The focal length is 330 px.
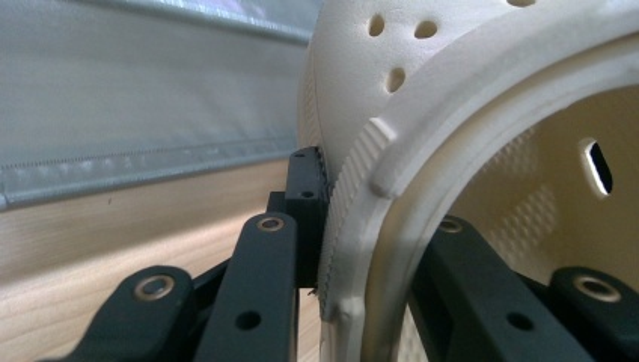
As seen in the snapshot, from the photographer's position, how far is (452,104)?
0.200 feet

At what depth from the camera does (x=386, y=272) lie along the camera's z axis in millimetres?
72

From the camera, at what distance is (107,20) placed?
0.327 meters

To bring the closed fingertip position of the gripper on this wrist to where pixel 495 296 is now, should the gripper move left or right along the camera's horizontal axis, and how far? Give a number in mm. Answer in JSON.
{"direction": "right", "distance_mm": 20}

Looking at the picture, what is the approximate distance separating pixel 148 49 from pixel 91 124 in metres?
0.114

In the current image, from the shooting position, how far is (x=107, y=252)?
0.254 metres

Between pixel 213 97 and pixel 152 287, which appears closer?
pixel 152 287

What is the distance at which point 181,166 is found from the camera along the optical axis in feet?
1.055

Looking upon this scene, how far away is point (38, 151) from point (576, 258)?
0.348 meters

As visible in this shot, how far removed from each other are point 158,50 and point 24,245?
0.753ft

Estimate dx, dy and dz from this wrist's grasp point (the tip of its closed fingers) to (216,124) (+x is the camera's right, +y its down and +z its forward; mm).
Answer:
(-127, -66, 257)

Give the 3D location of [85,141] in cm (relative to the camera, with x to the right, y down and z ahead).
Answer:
(-19.7, -3.4, 27.2)

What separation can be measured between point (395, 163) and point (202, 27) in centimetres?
42.8

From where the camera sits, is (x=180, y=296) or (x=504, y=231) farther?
(x=504, y=231)

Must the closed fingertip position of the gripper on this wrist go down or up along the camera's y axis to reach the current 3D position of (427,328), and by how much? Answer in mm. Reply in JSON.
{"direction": "down", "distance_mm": 30}

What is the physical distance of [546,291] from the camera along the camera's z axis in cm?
6.5

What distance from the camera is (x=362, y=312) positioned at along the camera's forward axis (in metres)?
0.073

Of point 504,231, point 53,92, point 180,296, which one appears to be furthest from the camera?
point 53,92

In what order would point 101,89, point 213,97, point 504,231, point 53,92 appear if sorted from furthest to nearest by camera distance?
point 213,97 → point 101,89 → point 53,92 → point 504,231

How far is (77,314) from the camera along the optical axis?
228mm

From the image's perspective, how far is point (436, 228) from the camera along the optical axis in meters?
0.071

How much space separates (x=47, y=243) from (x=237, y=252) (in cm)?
24.3

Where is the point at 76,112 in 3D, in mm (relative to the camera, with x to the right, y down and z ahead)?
(-207, -59, 276)

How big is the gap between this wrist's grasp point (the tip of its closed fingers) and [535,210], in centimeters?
10.0

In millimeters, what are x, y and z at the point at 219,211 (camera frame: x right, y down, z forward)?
(-102, 31, 331)

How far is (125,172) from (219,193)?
8.8 centimetres

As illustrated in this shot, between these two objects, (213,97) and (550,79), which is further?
(213,97)
